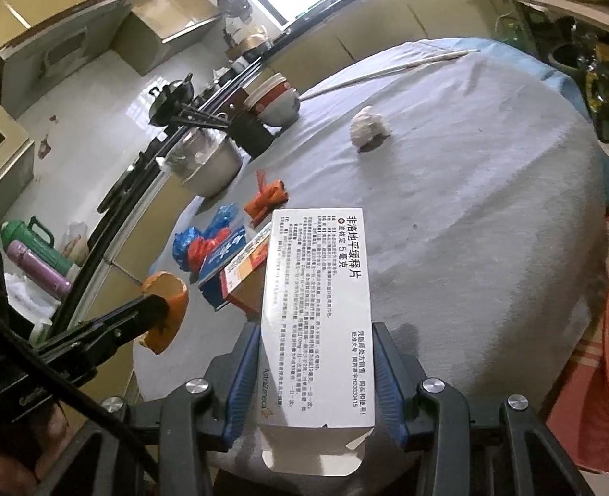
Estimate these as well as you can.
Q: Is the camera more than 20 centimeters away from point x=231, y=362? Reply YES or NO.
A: NO
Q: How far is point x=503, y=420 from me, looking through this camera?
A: about 5.9 centimeters
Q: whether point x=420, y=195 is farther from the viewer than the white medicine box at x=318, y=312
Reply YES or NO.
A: YES
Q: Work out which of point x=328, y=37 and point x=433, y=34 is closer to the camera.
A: point x=433, y=34
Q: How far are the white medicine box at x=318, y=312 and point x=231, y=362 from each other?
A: about 4.2 centimeters
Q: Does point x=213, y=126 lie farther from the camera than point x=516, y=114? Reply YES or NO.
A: YES
